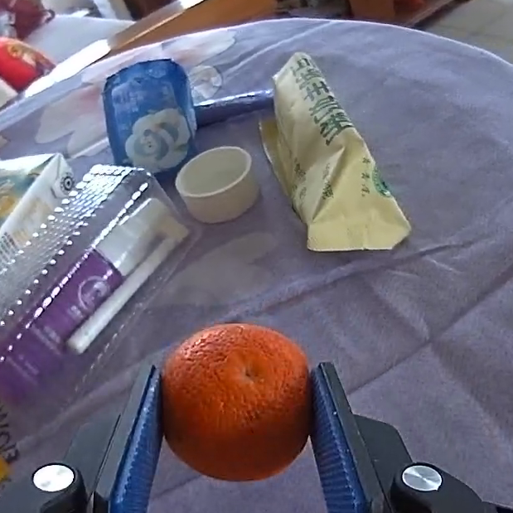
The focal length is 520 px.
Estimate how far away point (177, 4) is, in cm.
107.2
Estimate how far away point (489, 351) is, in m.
0.14
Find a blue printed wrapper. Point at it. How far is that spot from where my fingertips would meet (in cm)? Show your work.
Where the fingertips would meet: at (234, 403), depth ≈ 12.9 cm
Blue printed wrapper: at (146, 100), depth ≈ 27.8 cm
Forward = object depth − fingertip depth = 27.8 − 12.9 = 14.9 cm
Right of the fingertips ≈ -4.9 cm
Down from the fingertips ≈ -12.8 cm
Total distance = √(forward² + right² + down²) = √(14.9² + (-4.9)² + (-12.8)²) = 20.2 cm
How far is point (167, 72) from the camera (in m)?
0.29
